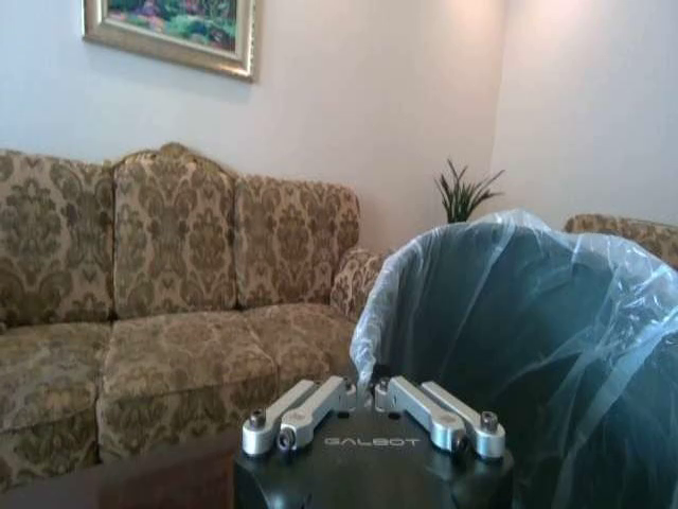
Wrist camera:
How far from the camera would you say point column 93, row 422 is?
100.4 centimeters.

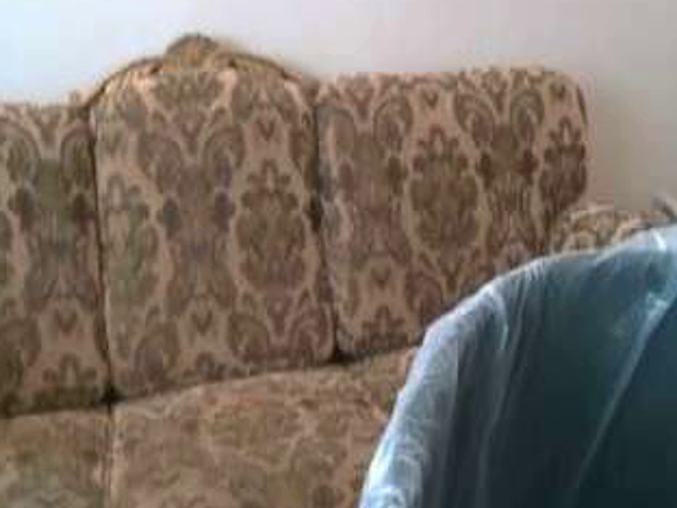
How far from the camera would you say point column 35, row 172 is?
155.6 centimeters.

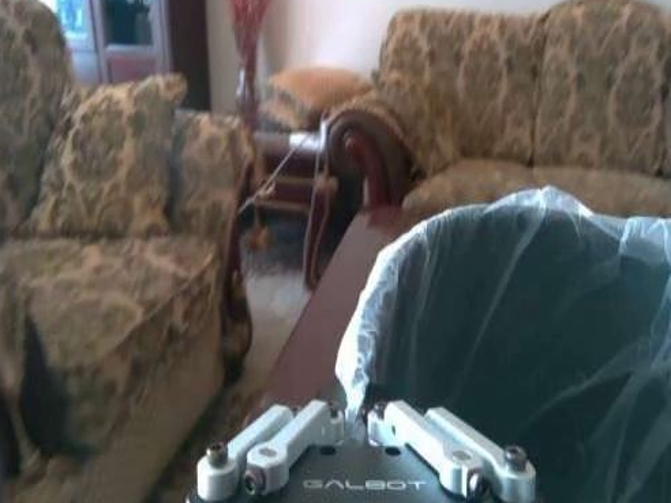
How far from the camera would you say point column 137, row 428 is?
101.6 centimeters.

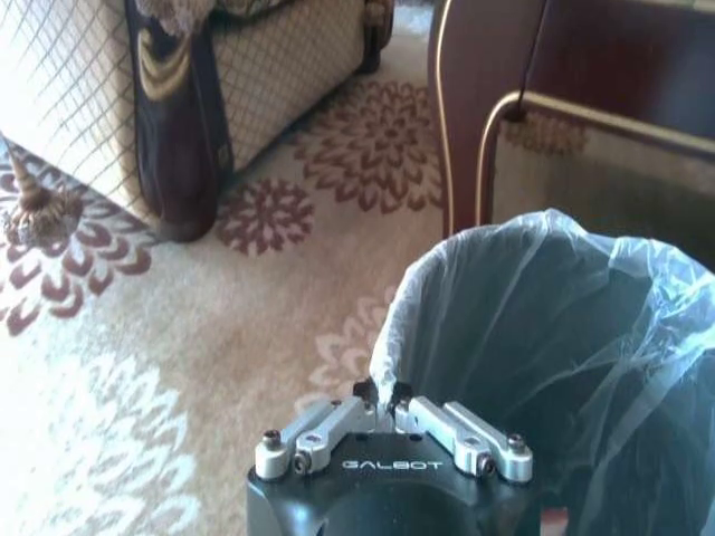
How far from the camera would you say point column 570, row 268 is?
24.3 centimeters.

